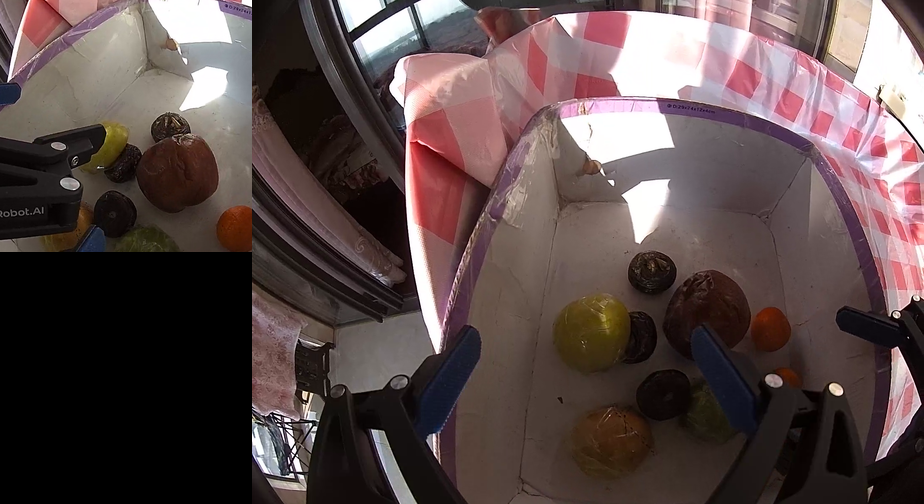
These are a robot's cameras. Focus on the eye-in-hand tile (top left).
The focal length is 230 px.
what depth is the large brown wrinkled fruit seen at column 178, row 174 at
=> Estimated at 16.4 centimeters.
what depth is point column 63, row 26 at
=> Estimated at 21.7 centimeters.
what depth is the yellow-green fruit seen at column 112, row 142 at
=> Estimated at 22.0 centimeters.
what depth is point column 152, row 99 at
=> Estimated at 28.7 centimeters.
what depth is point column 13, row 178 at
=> Estimated at 8.0 centimeters.
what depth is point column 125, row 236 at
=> Estimated at 17.5 centimeters.
